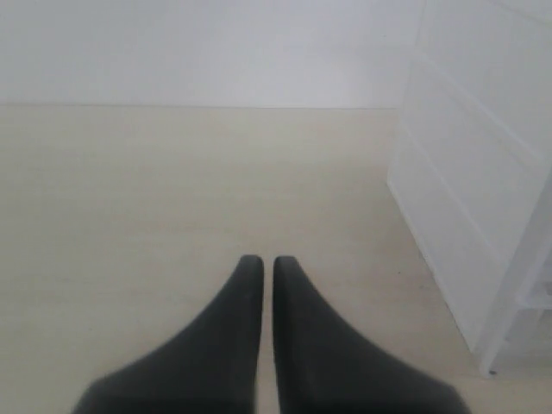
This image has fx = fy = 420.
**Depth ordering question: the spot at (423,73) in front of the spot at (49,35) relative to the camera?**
yes

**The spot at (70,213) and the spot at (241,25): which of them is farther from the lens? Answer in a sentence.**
Of the two, the spot at (70,213) and the spot at (241,25), the farther is the spot at (241,25).

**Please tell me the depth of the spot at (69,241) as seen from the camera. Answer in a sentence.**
From where the picture was taken, the spot at (69,241) is about 16.0 inches away.

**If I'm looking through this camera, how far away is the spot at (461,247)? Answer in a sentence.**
Measured from the camera, the spot at (461,247) is 12.2 inches away.

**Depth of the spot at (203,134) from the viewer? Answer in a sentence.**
Measured from the camera, the spot at (203,134) is 23.1 inches away.

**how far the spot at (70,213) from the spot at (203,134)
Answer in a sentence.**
Going straight from the spot at (70,213) to the spot at (203,134) covers 8.3 inches.

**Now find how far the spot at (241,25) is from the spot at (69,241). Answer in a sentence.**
The distance from the spot at (69,241) to the spot at (241,25) is 14.7 inches.

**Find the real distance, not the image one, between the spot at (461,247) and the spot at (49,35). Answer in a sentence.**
Taking depth into account, the spot at (461,247) and the spot at (49,35) are 24.1 inches apart.

